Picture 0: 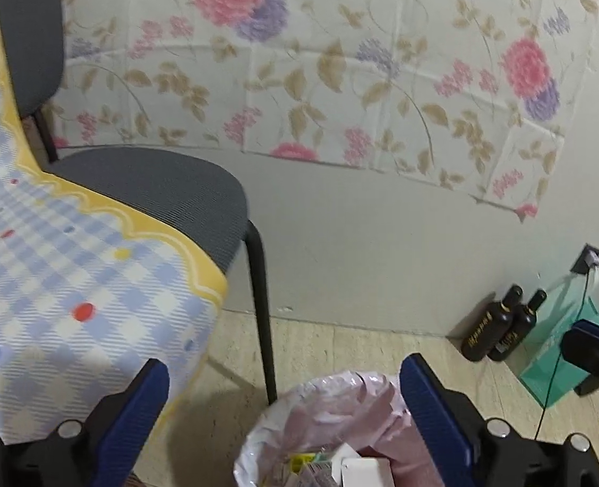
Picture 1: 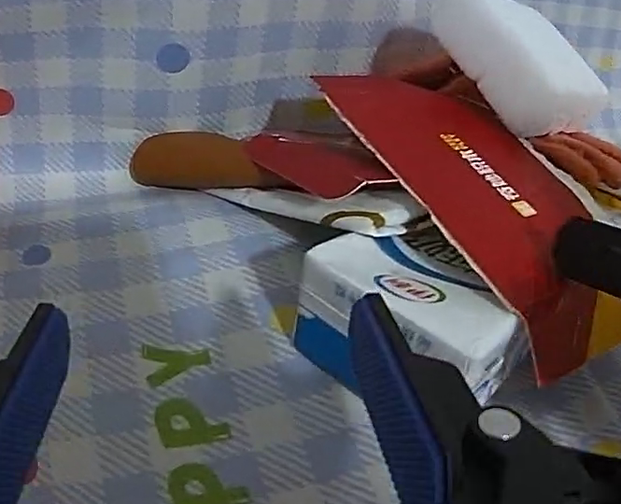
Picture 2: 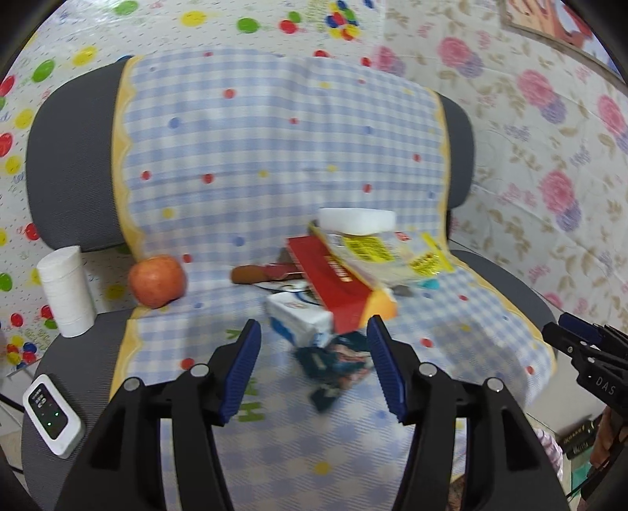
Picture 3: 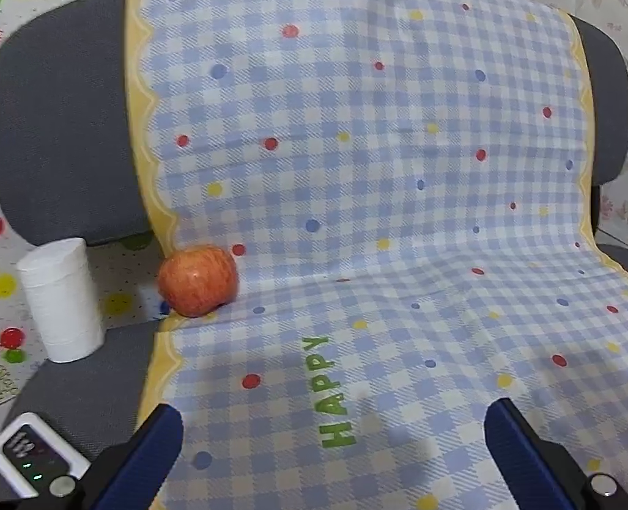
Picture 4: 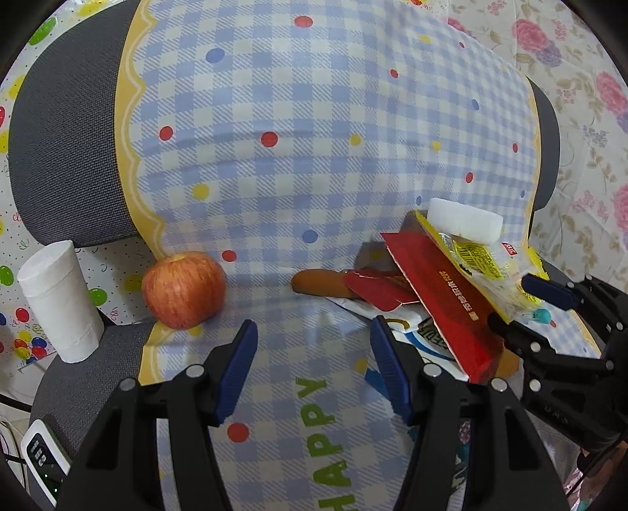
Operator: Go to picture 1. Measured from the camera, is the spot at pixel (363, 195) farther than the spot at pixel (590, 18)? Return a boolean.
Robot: false
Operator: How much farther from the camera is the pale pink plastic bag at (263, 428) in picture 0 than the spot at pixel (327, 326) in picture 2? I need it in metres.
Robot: 0.093m
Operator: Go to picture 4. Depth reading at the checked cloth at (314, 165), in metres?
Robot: 0.190m
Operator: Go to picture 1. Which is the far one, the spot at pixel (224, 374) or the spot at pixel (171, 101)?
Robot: the spot at pixel (171, 101)
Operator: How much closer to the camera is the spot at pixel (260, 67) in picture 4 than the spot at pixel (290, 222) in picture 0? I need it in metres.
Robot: 0.494m
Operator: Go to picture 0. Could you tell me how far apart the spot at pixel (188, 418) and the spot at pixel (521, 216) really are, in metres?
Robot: 0.810m
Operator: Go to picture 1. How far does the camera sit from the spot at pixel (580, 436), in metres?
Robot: 0.190m
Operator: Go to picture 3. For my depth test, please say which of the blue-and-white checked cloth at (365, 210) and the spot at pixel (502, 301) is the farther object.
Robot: the blue-and-white checked cloth at (365, 210)
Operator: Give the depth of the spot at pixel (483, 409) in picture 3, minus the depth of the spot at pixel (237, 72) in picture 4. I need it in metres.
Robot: 0.096m
